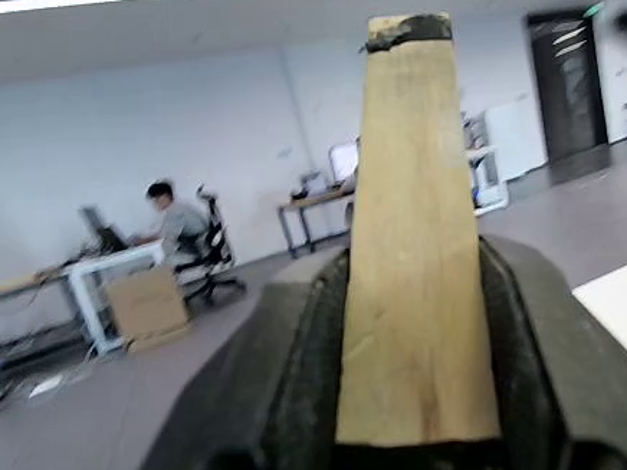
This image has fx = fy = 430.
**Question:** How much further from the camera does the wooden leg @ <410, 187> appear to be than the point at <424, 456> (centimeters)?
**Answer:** 2.8cm

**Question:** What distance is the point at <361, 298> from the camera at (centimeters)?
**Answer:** 8.4cm

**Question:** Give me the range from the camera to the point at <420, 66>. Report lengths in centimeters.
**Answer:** 11.3cm

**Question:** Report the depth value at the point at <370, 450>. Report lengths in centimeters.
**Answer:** 7.1cm

